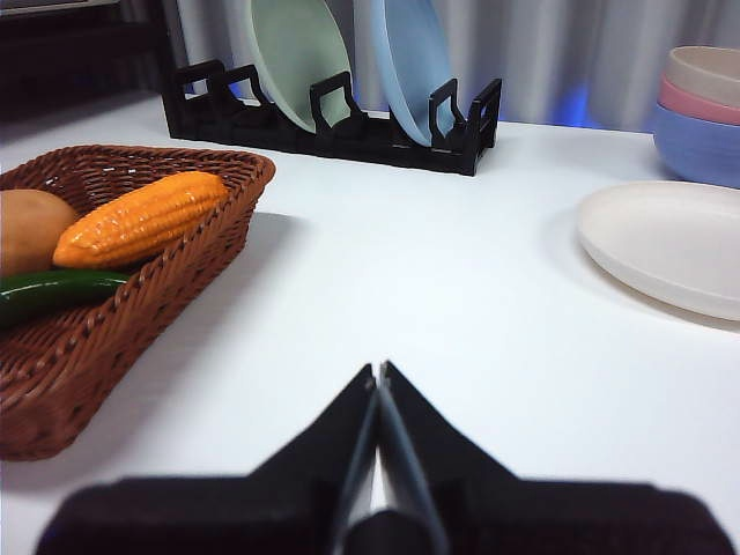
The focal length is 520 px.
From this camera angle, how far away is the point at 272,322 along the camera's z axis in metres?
0.328

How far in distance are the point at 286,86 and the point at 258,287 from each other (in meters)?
0.308

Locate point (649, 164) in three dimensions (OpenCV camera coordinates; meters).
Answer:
(0.295, -0.122, 0.573)

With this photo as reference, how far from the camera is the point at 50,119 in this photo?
2.415 feet

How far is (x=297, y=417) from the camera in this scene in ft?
0.850

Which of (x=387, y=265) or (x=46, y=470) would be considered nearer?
(x=46, y=470)

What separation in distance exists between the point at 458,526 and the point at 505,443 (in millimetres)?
200

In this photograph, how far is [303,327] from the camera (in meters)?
0.323

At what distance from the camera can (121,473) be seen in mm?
233

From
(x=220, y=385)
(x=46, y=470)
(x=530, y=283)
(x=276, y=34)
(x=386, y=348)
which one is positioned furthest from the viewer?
(x=276, y=34)

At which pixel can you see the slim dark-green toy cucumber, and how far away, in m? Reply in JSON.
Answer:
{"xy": [52, 289], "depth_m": 0.298}

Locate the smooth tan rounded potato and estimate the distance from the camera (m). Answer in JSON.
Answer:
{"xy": [28, 230], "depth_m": 0.304}

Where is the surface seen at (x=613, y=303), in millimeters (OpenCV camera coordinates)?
(154, 18, 344)

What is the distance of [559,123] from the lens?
71.7 centimetres

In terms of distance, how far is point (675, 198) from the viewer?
17.79 inches

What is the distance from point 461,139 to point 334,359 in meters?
0.350

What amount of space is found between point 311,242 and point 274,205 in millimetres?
85

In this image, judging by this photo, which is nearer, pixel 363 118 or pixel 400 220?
pixel 400 220

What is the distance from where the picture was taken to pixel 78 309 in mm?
312

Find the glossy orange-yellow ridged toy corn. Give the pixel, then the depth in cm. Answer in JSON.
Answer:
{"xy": [141, 217], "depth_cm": 33.2}
